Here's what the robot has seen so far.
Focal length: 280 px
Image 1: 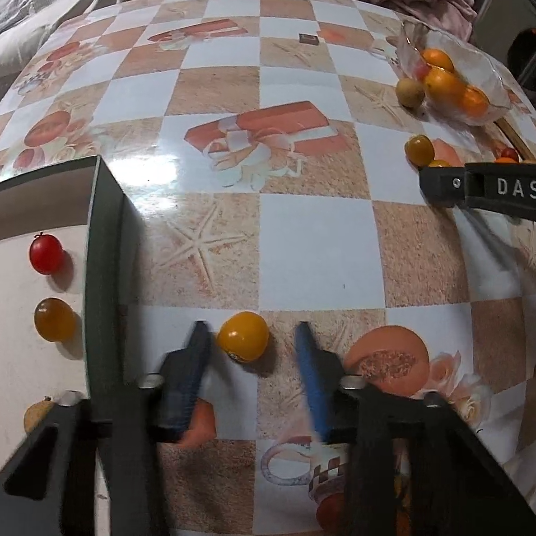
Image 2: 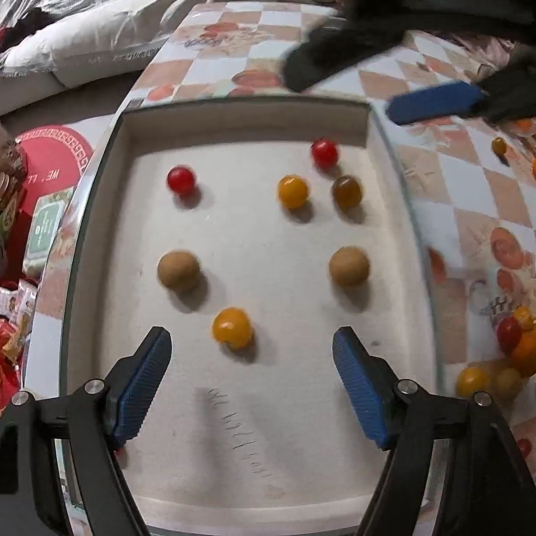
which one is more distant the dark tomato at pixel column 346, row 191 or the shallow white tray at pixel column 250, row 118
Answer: The shallow white tray sits farther back.
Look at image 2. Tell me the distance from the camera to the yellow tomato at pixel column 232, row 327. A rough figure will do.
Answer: That's 141mm.
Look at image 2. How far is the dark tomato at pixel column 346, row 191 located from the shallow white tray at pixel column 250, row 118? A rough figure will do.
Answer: Around 101mm.
